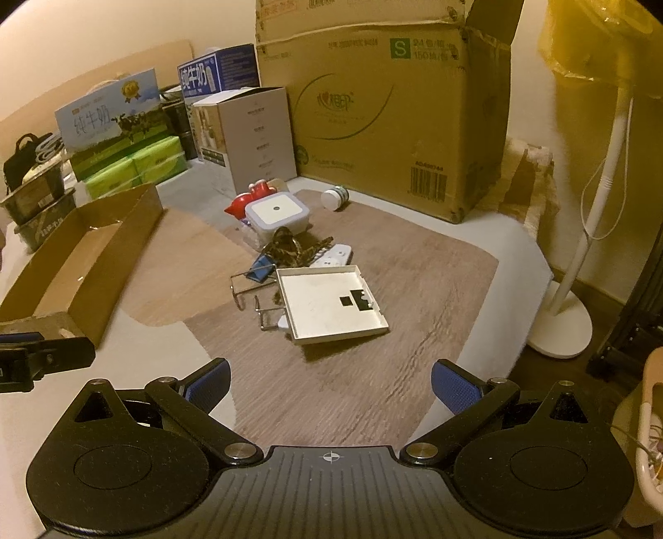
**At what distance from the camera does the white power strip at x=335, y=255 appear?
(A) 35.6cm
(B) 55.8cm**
A

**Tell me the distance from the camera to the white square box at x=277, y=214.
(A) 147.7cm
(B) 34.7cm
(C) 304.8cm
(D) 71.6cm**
B

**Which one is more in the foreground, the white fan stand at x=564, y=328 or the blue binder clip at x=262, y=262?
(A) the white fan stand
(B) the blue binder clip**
B

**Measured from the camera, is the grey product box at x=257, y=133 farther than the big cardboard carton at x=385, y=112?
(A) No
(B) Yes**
B

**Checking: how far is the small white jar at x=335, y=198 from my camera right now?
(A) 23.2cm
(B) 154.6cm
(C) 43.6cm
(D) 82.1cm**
C

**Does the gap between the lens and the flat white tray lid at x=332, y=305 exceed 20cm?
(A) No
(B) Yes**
B

